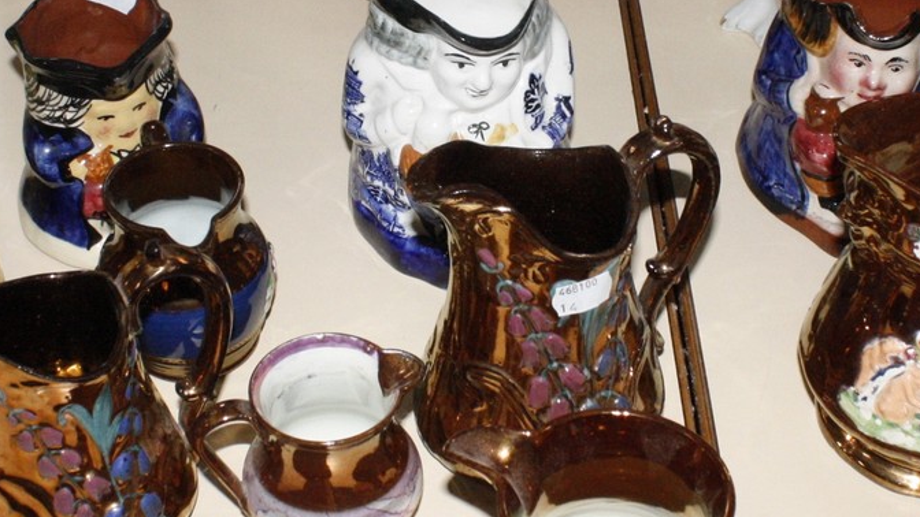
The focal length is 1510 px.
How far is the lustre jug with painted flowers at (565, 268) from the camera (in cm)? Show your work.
Opposite edges: (442, 144), (440, 457)
Physical size: about 21.3 cm
Size in pixels = sqrt((442 - 440)^2 + (457 - 144)^2) = 313 px
Depth = focal length * physical size / size in pixels = 1510 * 21.3 / 313 = 102.8 cm
